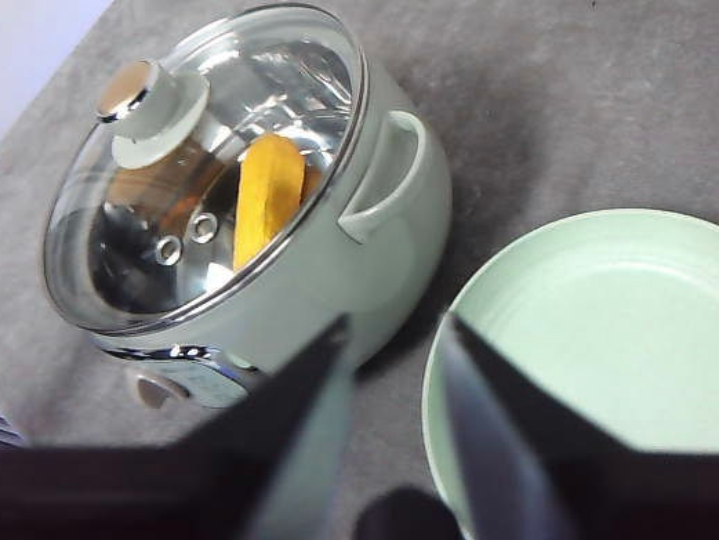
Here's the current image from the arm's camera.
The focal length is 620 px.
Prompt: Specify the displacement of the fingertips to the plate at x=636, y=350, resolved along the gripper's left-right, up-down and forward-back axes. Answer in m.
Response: right by 0.125 meters, down by 0.116 meters, forward by 0.163 meters

